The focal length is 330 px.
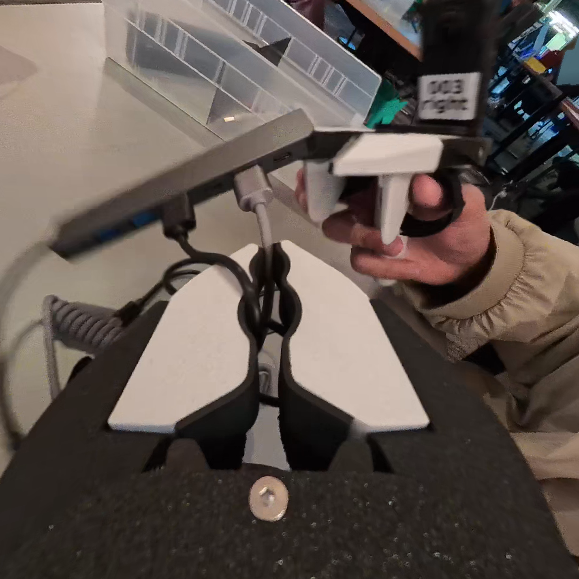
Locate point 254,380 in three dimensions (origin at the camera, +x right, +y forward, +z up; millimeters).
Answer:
(-8, 74, -20)

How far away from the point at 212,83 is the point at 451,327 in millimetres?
358

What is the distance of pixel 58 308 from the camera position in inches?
7.52

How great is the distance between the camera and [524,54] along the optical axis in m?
4.35

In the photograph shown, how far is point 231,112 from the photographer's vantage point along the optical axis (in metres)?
0.34

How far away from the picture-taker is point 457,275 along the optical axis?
0.29 m

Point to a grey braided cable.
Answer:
(265, 219)

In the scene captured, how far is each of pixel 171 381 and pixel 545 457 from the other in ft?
1.11

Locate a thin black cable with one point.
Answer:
[179, 224]

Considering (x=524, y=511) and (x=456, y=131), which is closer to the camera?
(x=524, y=511)

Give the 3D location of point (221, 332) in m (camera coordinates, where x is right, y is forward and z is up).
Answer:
(-0.018, 0.084, -0.010)

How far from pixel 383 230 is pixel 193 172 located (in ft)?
0.34

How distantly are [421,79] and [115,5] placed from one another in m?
0.30

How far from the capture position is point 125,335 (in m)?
0.08

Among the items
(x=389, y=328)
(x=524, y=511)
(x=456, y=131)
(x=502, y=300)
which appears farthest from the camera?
(x=502, y=300)

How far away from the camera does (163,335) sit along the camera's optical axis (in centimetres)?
8.2

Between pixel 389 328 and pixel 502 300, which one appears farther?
pixel 502 300

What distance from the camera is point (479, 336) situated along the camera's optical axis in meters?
0.35

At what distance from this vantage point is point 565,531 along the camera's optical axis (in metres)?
0.28

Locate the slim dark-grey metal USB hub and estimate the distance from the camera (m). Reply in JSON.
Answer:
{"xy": [188, 173], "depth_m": 0.124}
